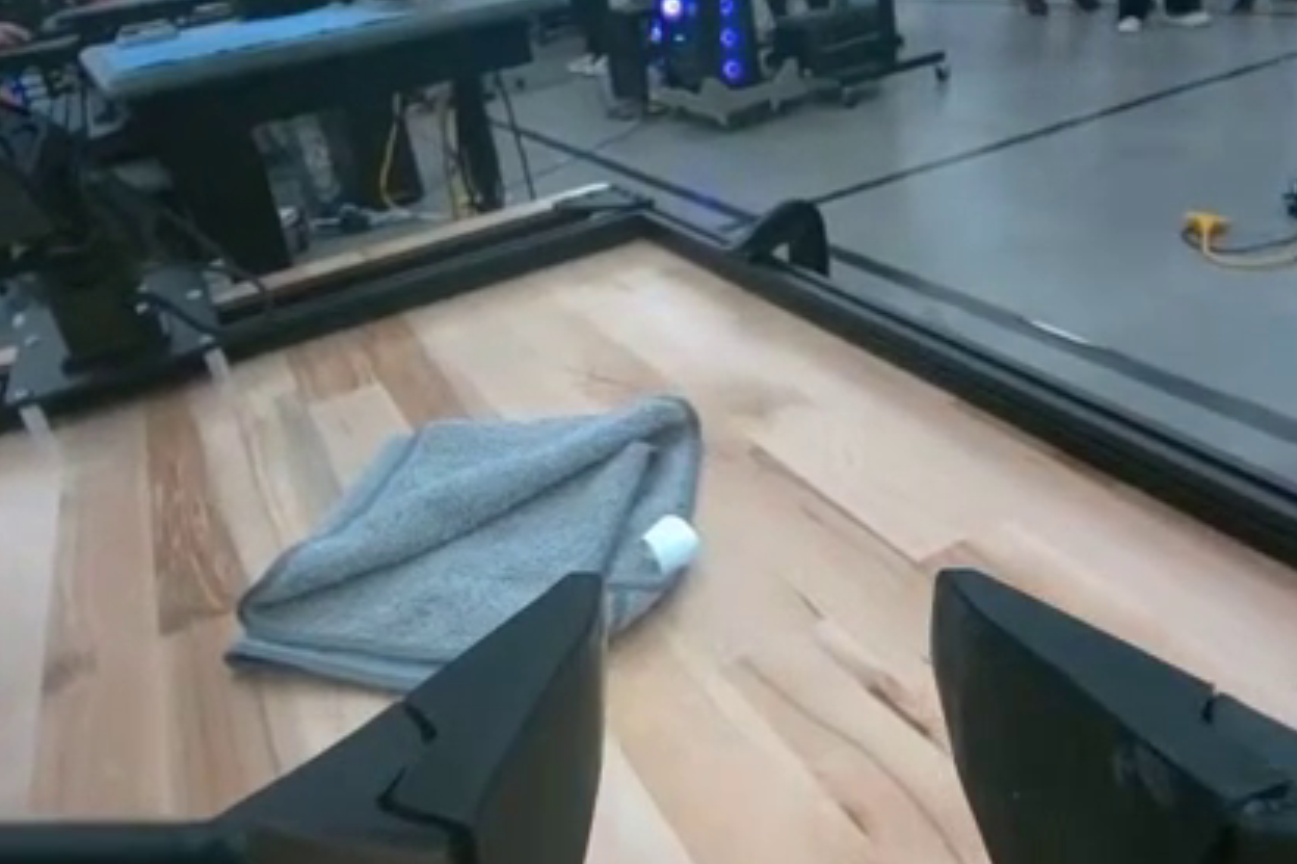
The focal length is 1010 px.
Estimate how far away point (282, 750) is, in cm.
33.9
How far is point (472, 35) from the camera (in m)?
1.066
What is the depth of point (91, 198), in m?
0.585
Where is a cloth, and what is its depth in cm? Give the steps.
Position in the image: (494, 506)
Opposite edges: (241, 606), (697, 479)
Apparent span = √((697 - 241)² + (606 - 479)²) = 473 px
True span ≈ 18.9 cm
Depth = focal length × true span / apparent span = 1010 × 18.9 / 473 = 40.4 cm
